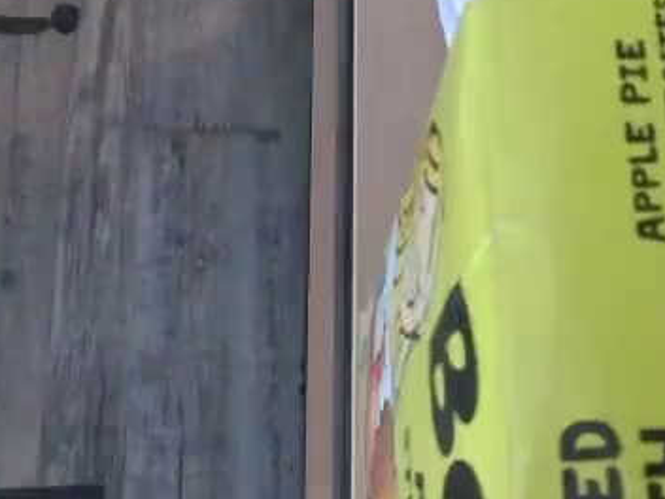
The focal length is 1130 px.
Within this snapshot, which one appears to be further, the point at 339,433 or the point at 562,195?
the point at 339,433

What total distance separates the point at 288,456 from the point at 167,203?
26.9cm

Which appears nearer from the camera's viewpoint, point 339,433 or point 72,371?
point 339,433

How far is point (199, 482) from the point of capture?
3.264ft

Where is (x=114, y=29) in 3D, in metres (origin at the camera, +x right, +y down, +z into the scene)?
(-0.214, -0.216, 1.162)

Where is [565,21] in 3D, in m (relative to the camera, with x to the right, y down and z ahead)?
(0.026, -0.025, 0.126)

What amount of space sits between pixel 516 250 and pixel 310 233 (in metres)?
0.900

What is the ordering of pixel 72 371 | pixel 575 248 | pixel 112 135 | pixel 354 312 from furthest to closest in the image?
pixel 112 135
pixel 72 371
pixel 354 312
pixel 575 248

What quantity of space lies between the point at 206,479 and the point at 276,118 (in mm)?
362

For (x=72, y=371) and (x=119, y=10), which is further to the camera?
(x=119, y=10)

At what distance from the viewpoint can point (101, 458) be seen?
3.277 ft

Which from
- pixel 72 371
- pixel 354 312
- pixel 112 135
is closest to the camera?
pixel 354 312

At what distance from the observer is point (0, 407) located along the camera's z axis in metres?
1.012

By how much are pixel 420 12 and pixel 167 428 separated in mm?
739

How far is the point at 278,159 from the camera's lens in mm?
1117

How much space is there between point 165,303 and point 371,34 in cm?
75.4

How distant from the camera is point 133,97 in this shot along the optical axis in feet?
3.723

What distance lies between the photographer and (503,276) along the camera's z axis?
4.55 inches

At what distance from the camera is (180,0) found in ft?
3.866

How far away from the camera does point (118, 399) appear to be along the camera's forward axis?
1.020 metres

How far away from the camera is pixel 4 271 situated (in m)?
1.060

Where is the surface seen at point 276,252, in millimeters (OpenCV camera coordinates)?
(-53, 3, 1081)
